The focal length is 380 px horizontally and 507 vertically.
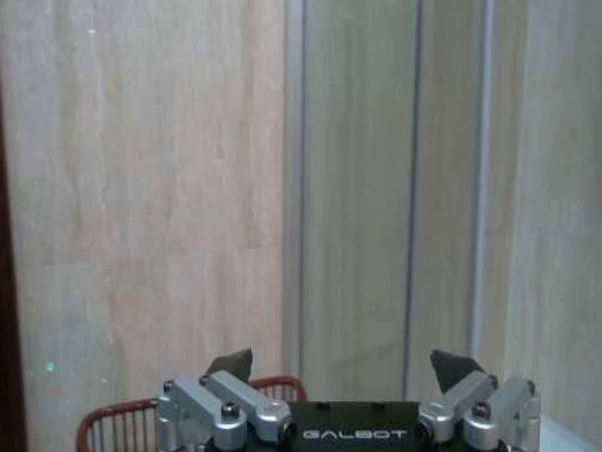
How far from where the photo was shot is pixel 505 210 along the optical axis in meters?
1.256

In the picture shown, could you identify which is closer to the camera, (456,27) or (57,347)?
(456,27)

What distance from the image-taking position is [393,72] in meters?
0.584

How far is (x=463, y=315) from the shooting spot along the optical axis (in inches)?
19.86

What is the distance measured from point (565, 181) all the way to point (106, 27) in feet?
4.148

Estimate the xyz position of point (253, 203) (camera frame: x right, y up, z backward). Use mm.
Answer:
(-107, 38, -867)

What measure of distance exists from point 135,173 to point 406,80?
0.531 metres

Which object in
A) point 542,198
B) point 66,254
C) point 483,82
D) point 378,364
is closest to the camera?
point 483,82

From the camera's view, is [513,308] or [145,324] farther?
[513,308]

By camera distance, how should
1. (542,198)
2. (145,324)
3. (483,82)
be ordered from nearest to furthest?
(483,82)
(145,324)
(542,198)

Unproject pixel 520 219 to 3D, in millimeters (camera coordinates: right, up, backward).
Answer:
(763, 17, -1254)

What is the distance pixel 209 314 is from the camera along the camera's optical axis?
2.770ft

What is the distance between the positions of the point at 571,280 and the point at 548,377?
25.6cm

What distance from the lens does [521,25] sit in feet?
3.984

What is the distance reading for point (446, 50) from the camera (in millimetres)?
505

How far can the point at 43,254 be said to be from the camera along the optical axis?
0.710 metres

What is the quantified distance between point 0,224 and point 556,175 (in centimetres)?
141.3

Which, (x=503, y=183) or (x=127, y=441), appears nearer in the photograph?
(x=127, y=441)

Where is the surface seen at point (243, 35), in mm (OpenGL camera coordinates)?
(-121, 309, -827)

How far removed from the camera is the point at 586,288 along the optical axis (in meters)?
1.070

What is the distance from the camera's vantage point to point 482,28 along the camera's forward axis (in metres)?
0.472

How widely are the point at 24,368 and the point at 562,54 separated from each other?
1511 mm

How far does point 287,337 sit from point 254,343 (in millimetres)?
79
